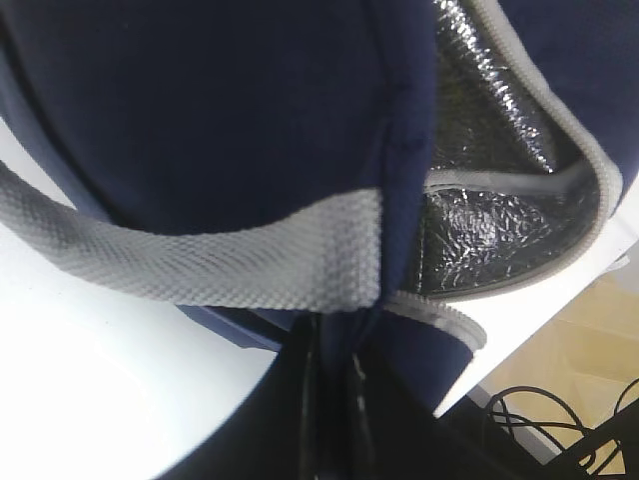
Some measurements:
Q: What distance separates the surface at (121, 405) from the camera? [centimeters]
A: 24.7 cm
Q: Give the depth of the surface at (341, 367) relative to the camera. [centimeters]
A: 9.4 cm
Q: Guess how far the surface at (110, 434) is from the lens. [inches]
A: 9.7 in
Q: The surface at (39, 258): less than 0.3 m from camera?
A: yes
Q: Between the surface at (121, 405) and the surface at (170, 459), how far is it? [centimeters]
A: 4.0 cm
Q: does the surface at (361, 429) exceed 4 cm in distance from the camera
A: yes
